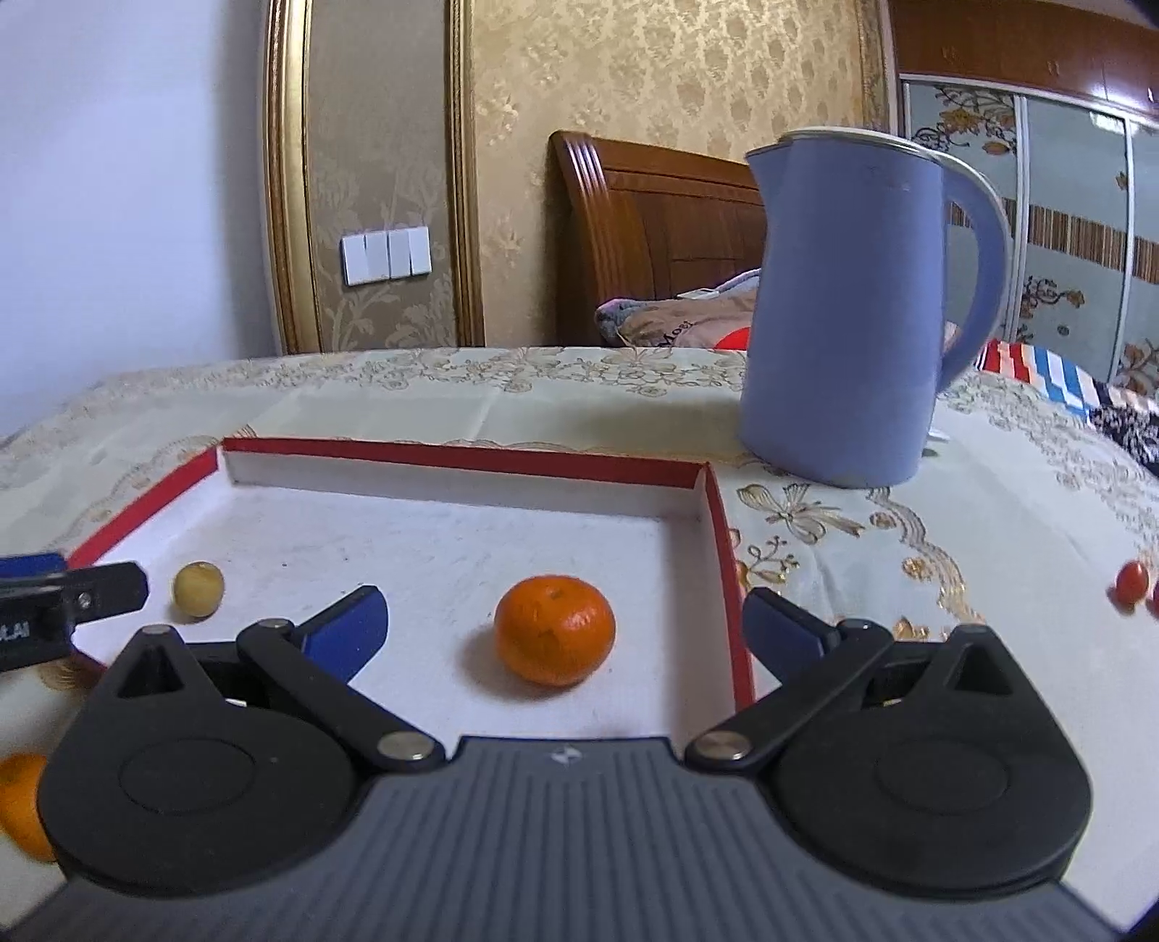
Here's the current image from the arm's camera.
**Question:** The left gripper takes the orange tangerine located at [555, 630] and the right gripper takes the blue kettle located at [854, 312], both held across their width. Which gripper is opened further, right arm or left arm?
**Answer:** right arm

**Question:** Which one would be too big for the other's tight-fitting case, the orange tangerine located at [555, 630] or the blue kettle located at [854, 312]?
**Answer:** the blue kettle

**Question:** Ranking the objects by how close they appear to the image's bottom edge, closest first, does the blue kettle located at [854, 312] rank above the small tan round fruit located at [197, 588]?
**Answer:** no

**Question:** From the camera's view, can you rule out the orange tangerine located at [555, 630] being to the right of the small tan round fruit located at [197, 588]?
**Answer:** no

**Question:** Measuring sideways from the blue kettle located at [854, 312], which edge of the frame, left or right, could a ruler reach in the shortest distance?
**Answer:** right

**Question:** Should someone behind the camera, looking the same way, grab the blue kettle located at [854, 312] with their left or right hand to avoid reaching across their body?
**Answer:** right

